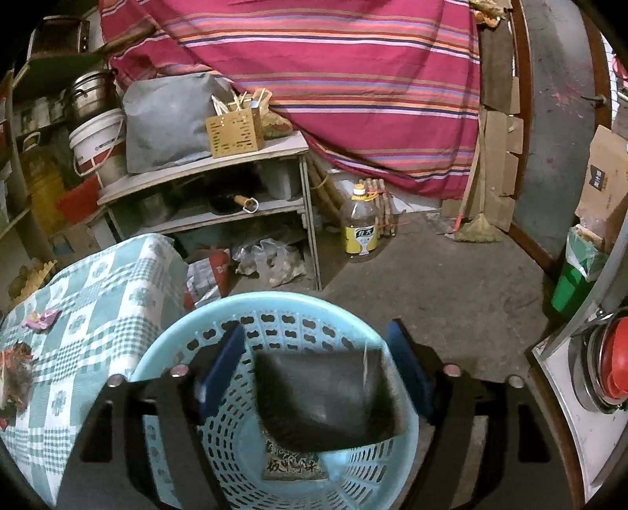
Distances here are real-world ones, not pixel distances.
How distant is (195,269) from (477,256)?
4.309ft

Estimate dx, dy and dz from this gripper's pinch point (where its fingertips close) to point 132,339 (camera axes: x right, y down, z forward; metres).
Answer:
(-0.227, 0.065, 0.095)

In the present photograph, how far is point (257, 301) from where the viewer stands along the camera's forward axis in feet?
0.810

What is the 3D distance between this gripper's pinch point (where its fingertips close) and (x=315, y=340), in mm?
142

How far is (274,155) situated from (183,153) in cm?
33.9

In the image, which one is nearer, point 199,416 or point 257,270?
point 199,416

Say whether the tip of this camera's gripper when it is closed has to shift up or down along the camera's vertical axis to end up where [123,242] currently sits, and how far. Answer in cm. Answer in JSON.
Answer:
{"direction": "up", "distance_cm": 7.1}

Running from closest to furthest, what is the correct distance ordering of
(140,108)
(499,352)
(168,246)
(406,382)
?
(406,382)
(168,246)
(140,108)
(499,352)

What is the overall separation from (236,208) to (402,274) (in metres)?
0.716

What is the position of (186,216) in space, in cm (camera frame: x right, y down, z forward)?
(-48.4, -15.4, 81.3)

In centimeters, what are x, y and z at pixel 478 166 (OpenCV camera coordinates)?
(92.5, -51.5, 106.4)

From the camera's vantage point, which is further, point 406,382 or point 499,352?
point 499,352

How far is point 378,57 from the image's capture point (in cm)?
73.8

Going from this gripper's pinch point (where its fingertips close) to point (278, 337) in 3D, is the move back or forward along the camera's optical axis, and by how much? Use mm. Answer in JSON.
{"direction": "forward", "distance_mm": 144}

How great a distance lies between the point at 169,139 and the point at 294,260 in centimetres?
67.7

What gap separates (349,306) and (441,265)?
50.2cm

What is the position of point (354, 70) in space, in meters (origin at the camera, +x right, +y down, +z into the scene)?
(0.165, -0.776, 0.773)

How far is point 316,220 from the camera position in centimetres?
115.9

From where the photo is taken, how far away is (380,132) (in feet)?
3.136

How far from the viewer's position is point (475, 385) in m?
0.062

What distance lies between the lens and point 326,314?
0.752 ft

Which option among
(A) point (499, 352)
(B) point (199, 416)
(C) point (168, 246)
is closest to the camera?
(B) point (199, 416)

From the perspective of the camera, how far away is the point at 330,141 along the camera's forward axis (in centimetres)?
96.6

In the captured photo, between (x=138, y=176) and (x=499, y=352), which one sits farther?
(x=138, y=176)

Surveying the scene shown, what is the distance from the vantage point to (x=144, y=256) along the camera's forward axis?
37.2 centimetres

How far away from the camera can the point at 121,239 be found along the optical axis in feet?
2.334

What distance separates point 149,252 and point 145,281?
0.092 meters
